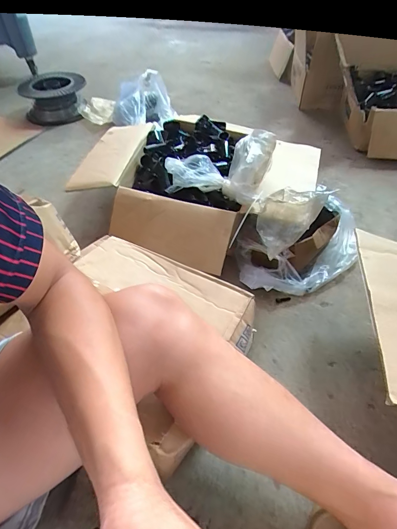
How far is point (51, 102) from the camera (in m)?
1.281
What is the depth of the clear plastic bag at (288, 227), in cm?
66.0
